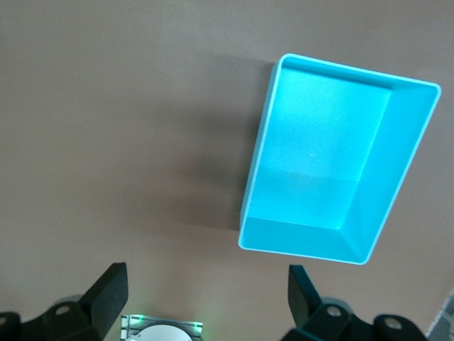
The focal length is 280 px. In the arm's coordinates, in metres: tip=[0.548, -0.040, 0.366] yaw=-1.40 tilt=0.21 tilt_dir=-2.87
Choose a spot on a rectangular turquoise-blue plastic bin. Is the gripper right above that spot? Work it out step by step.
Rectangular turquoise-blue plastic bin: pixel (341, 131)
Going straight down, the gripper lands at: (216, 140)
Error right in the image ~ 0.234 m
Error up in the image ~ 0.013 m
Image right, in the arm's axes = (cos(yaw), sin(yaw)) = (cos(-1.40), sin(-1.40)) = (0.170, -0.985)
Image up, in the arm's axes = (-sin(yaw), cos(yaw)) = (0.985, 0.170)
Move = error right * image right + error up * image up = 0.234 * (0.170, -0.985) + 0.013 * (0.985, 0.170) = (0.053, -0.228) m
Goal = tip + move = (0.548, -0.040) + (0.053, -0.228) = (0.601, -0.268) m
Length of the move = sqrt(0.053**2 + (-0.228)**2) = 0.234 m
Lined up (within 0.02 m)? 0.234 >= 0.02, so no
